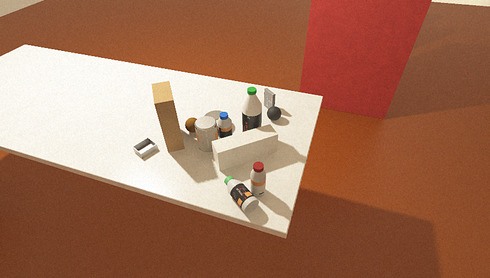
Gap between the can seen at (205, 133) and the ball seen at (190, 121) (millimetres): 42 mm
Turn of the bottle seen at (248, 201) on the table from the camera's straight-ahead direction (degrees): 35 degrees
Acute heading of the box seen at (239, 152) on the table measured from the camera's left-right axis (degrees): 23 degrees
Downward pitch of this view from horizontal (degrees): 43 degrees
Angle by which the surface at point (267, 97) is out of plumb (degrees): 0 degrees
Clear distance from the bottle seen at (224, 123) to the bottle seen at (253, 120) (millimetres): 37 mm
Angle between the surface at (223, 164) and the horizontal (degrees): 90 degrees
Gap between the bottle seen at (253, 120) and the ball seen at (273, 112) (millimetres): 73 mm
